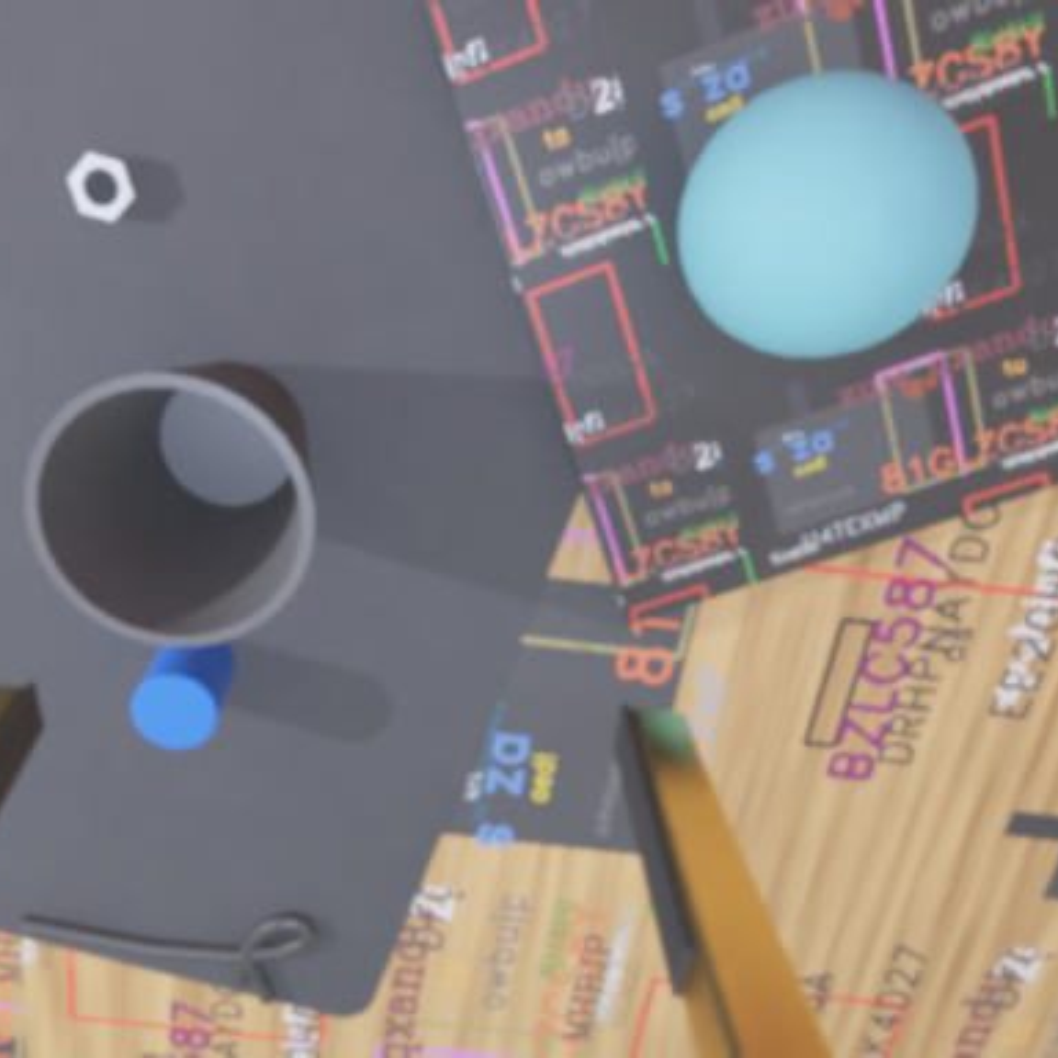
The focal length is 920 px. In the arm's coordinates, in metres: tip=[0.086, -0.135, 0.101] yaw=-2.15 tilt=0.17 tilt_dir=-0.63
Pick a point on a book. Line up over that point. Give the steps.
Book: at (728, 420)
Spot straight below the gripper: (384, 392)
Offset right in the image ~ 0.105 m
Offset up in the image ~ -0.003 m
Image right, in the arm's axes = (cos(yaw), sin(yaw)) = (cos(-2.15), sin(-2.15)) = (-0.547, -0.837)
Image up, in the arm's axes = (-sin(yaw), cos(yaw)) = (0.837, -0.547)
Move = offset right * image right + offset up * image up = 0.105 * (-0.547, -0.837) + (-0.003) * (0.837, -0.547) = (-0.060, -0.086) m
Goal = tip + move = (0.086, -0.135) + (-0.060, -0.086) = (0.026, -0.221) m
Length of the move = sqrt((-0.060)**2 + (-0.086)**2) = 0.105 m
Already lined up (within 0.02 m)? 0.105 >= 0.02, so no
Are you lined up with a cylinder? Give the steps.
Cylinder: at (183, 692)
Spot straight below the gripper: (384, 392)
Offset right in the image ~ -0.060 m
Offset up in the image ~ -0.091 m
Image right, in the arm's axes = (cos(yaw), sin(yaw)) = (cos(-2.15), sin(-2.15)) = (-0.547, -0.837)
Image up, in the arm's axes = (-sin(yaw), cos(yaw)) = (0.837, -0.547)
Move = offset right * image right + offset up * image up = -0.060 * (-0.547, -0.837) + (-0.091) * (0.837, -0.547) = (-0.043, 0.100) m
Goal = tip + move = (0.086, -0.135) + (-0.043, 0.100) = (0.043, -0.035) m
Length of the move = sqrt((-0.043)**2 + 0.100**2) = 0.109 m
Lined up (within 0.02 m)? 0.109 >= 0.02, so no
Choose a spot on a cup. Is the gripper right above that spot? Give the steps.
Cup: at (174, 502)
Spot straight below the gripper: (384, 392)
Offset right in the image ~ -0.064 m
Offset up in the image ~ -0.034 m
Image right, in the arm's axes = (cos(yaw), sin(yaw)) = (cos(-2.15), sin(-2.15)) = (-0.547, -0.837)
Image up, in the arm's axes = (-sin(yaw), cos(yaw)) = (0.837, -0.547)
Move = offset right * image right + offset up * image up = -0.064 * (-0.547, -0.837) + (-0.034) * (0.837, -0.547) = (0.007, 0.072) m
Goal = tip + move = (0.086, -0.135) + (0.007, 0.072) = (0.093, -0.063) m
Length of the move = sqrt(0.007**2 + 0.072**2) = 0.072 m
Lined up (within 0.02 m)? 0.072 >= 0.02, so no
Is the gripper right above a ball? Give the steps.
Ball: at (827, 213)
Spot straight below the gripper: (384, 392)
Offset right in the image ~ 0.097 m
Offset up in the image ~ 0.058 m
Image right, in the arm's axes = (cos(yaw), sin(yaw)) = (cos(-2.15), sin(-2.15)) = (-0.547, -0.837)
Image up, in the arm's axes = (-sin(yaw), cos(yaw)) = (0.837, -0.547)
Move = offset right * image right + offset up * image up = 0.097 * (-0.547, -0.837) + 0.058 * (0.837, -0.547) = (-0.005, -0.113) m
Goal = tip + move = (0.086, -0.135) + (-0.005, -0.113) = (0.081, -0.248) m
Length of the move = sqrt((-0.005)**2 + (-0.113)**2) = 0.113 m
Lined up (within 0.02 m)? 0.113 >= 0.02, so no
